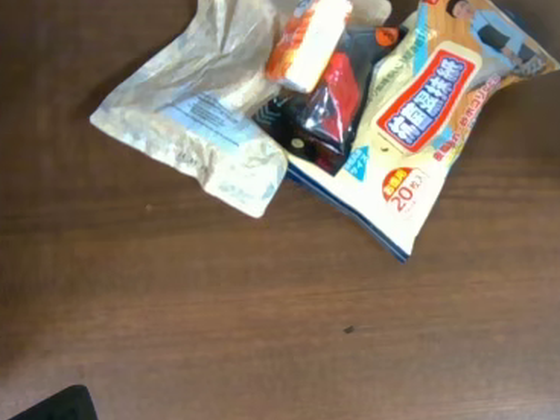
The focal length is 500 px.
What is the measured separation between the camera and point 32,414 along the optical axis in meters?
0.083

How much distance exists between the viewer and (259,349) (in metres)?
0.392

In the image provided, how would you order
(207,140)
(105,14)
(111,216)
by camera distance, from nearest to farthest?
(207,140), (111,216), (105,14)

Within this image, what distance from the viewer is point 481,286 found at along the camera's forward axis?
1.290 ft

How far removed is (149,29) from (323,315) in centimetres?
28.7

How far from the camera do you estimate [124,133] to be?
0.403 metres

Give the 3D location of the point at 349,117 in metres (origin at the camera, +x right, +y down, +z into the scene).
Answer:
(0.056, -0.073, 0.394)

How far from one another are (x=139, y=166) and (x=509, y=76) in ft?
1.025

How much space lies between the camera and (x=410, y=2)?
448mm

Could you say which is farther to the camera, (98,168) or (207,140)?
(98,168)

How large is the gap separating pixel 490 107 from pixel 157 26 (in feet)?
0.985

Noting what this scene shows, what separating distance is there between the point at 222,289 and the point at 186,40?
0.210m

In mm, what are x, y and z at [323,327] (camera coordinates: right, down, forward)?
(35, 95, 393)

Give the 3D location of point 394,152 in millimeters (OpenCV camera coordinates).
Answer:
(91, -45, 386)

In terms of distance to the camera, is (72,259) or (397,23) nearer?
(72,259)

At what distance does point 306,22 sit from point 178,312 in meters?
0.242

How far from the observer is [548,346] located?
0.381 metres

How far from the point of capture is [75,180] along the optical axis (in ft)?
1.395

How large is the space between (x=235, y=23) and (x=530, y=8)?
10.73 inches

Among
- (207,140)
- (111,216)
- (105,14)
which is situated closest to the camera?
(207,140)

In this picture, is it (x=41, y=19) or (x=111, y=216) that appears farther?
(x=41, y=19)

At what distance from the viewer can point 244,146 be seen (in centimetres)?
38.9

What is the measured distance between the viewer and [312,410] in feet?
1.247
